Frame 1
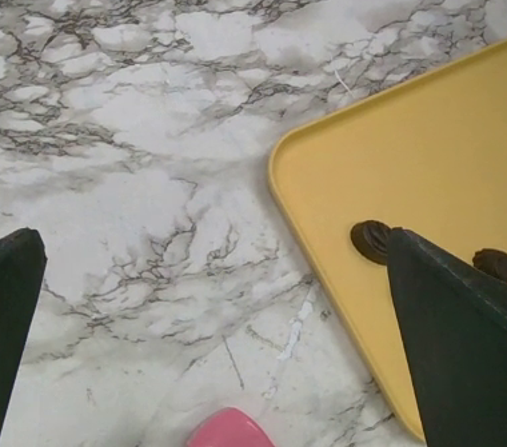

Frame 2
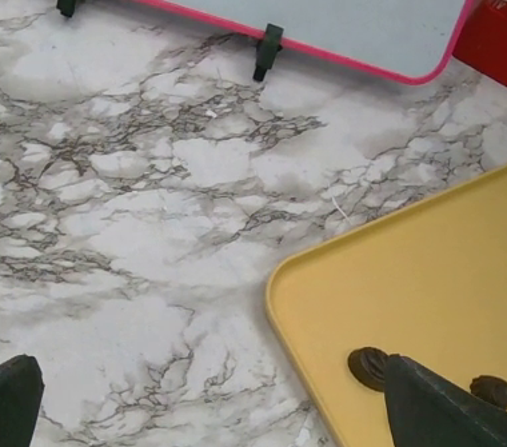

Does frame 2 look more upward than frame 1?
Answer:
yes
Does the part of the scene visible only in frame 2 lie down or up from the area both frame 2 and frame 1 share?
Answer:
up
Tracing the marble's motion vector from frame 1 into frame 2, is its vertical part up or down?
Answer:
down
